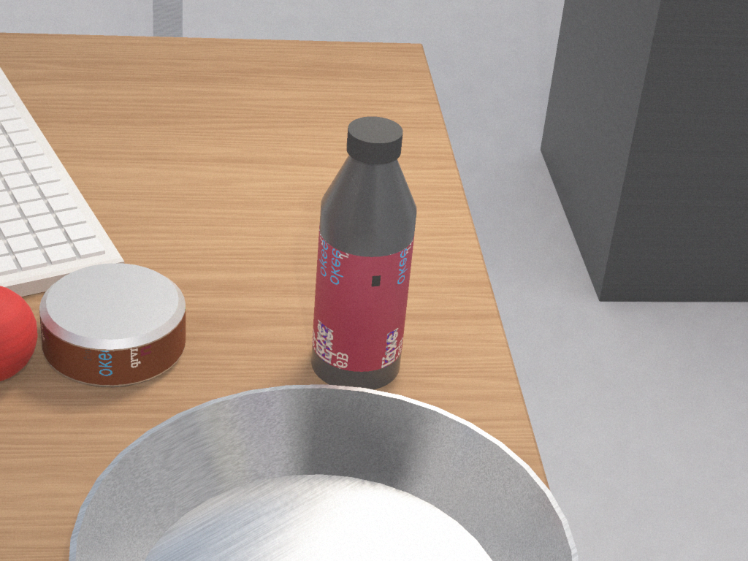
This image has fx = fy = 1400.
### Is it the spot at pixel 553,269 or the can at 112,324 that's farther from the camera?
The spot at pixel 553,269.

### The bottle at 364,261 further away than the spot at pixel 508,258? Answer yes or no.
No.

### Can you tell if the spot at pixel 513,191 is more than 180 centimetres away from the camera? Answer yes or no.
Yes.

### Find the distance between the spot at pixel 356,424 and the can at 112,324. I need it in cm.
15.8 centimetres.

